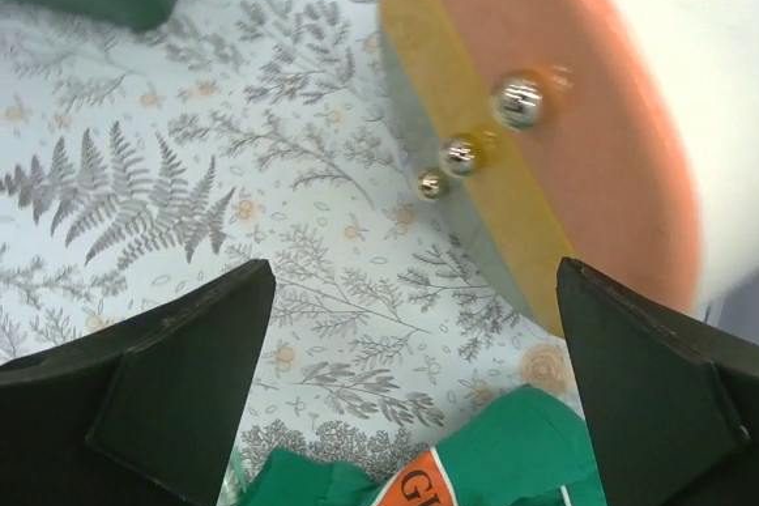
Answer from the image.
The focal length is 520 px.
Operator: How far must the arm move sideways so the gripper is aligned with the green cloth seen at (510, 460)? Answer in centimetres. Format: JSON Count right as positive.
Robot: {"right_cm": 5.7}
